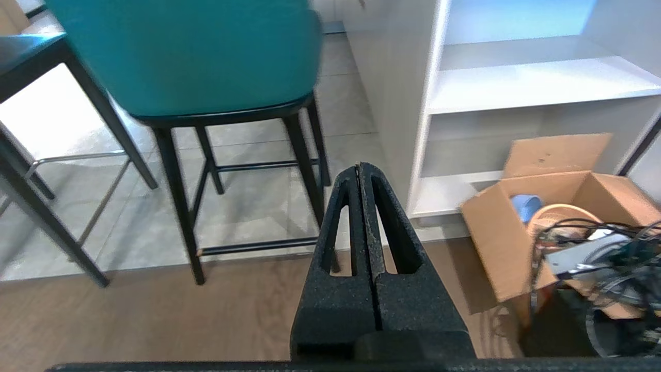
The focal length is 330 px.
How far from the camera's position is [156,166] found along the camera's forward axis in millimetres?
1357

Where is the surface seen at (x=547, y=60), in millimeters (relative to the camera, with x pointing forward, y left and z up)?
(845, -552, 325)

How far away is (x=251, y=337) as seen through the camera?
0.835 metres

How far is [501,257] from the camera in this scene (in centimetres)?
76.2

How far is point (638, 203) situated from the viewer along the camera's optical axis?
0.799 m

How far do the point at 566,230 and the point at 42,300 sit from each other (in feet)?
4.733

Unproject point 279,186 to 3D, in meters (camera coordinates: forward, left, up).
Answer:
(1.222, 0.195, 0.002)

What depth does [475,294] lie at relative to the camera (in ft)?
2.885

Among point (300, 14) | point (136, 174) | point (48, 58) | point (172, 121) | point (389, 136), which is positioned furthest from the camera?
point (136, 174)

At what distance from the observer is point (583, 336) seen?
57.2 cm

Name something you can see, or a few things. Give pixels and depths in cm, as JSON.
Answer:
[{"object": "shelves", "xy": [536, 82], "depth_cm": 76.6}]

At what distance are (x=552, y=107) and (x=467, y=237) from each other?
0.528m

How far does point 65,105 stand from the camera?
5.793 ft

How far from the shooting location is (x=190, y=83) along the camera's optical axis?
0.519 m

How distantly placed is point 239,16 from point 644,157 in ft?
3.302

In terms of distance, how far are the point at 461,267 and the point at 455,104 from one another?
0.475m

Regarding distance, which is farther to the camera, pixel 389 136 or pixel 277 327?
pixel 389 136

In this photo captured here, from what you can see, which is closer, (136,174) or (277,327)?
(277,327)
